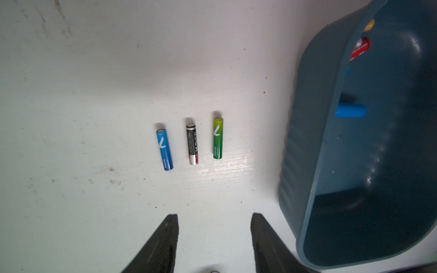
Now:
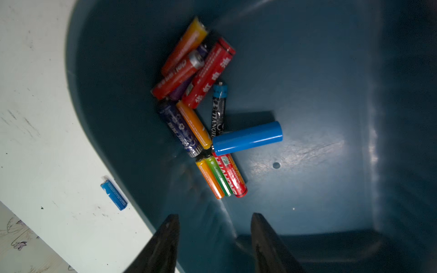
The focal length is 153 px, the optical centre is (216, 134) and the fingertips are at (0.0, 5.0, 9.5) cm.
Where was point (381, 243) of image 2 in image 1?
[365, 194]
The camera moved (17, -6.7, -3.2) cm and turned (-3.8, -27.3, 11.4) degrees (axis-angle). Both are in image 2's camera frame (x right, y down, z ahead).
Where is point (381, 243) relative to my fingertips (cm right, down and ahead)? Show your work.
In image 1: (365, 194)
Lens distortion: small
With the camera's turn undone = (365, 194) rotated by (3.8, 27.3, -11.4) degrees = (690, 170)
Shift in x = 690 - 381 = 309 px
Pixels from centre = 690 - 216 = 474 px
Depth = (focal length * move right - pixels from centre * move ahead) / shift = (153 * 17 - 474 * (-3.2)) / 309 = (2601 - (-1516.8)) / 309 = 4117.8 / 309 = 13.3 cm
Right of the camera ~ 14.3 cm
Down from the camera ~ 8.9 cm
From the fingertips = (right, down, depth) - fingertips = (14.3, 8.9, 13.3) - (0.0, 5.0, 9.5) = (14.3, 3.9, 3.8) cm
Between the fingers? no
